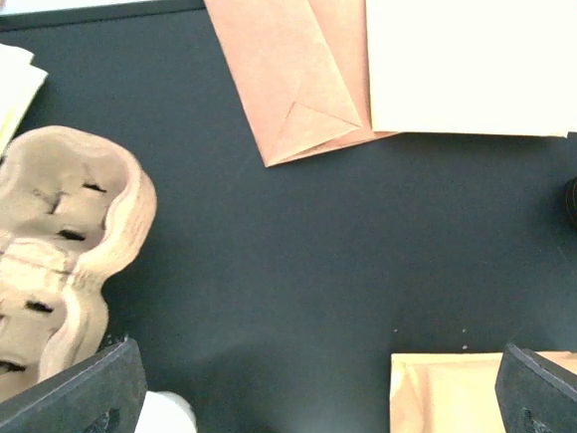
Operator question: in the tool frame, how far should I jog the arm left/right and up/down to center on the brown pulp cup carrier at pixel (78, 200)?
It's 21.3 cm left and 4.8 cm down in the gripper's frame.

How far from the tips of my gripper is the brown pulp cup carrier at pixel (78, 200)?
32.4 cm from the fingertips.

